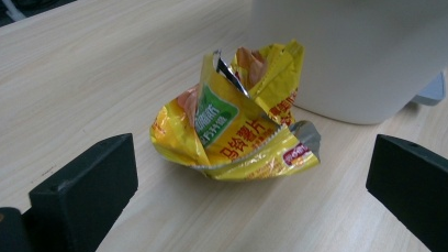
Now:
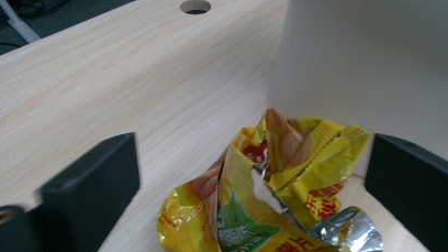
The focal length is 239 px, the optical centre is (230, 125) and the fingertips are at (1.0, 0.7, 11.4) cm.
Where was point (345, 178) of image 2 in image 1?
[293, 91]
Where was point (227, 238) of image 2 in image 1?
[201, 121]
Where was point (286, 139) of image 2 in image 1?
[251, 68]
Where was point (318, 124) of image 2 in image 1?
[271, 48]
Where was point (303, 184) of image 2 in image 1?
[263, 101]
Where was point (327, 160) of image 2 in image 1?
[278, 74]
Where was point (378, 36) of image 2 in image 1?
out of view
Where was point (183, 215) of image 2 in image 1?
[170, 122]
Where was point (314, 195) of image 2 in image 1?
[274, 113]
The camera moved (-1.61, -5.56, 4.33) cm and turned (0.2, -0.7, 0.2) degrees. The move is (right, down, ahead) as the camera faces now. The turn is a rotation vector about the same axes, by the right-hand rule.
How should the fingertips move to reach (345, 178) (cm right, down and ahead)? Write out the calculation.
In image 1: (293, 91)
Lens distortion: small
Without the rotation = (293, 91) rotated by (-0.2, 0.7, -0.2) degrees = (296, 92)
Shift in y = 92 - 178 = -86 px
Pixels from centre = 92 - 125 = -33 px
Depth = (focal length × move down - pixels from centre × move ahead) / shift = (239 × (-5.56) - (-33) × 4.33) / (-86) = (-1328.84 - (-142.89)) / (-86) = -1185.95 / (-86) = 13.8 cm
Right of the camera = (x - centre x) × depth / focal length = (345 - 230) × 13.8 / 239 = 6.6 cm
Down from the camera = (y - centre y) × depth / focal length = (178 - 125) × 13.8 / 239 = 3.1 cm
From the fingertips = (right, down, depth) - fingertips = (6.6, 3.1, 13.8) - (1.0, 0.7, 11.4) = (5.6, 2.4, 2.4) cm
Between the fingers? no
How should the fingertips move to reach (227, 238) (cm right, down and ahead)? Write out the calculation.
In image 1: (201, 121)
Lens distortion: small
Without the rotation = (201, 121) rotated by (-0.2, 0.7, -0.2) degrees = (204, 122)
Shift in y = 122 - 238 = -116 px
Pixels from centre = 122 - 125 = -3 px
Depth = (focal length × move down - pixels from centre × move ahead) / shift = (239 × (-5.56) - (-3) × 4.33) / (-116) = (-1328.84 - (-12.99)) / (-116) = -1315.85 / (-116) = 11.3 cm
Right of the camera = (x - centre x) × depth / focal length = (227 - 230) × 11.3 / 239 = -0.1 cm
Down from the camera = (y - centre y) × depth / focal length = (238 - 125) × 11.3 / 239 = 5.3 cm
From the fingertips = (right, down, depth) - fingertips = (-0.1, 5.3, 11.3) - (1.0, 0.7, 11.4) = (-1.1, 4.6, -0.1) cm
Between the fingers? no
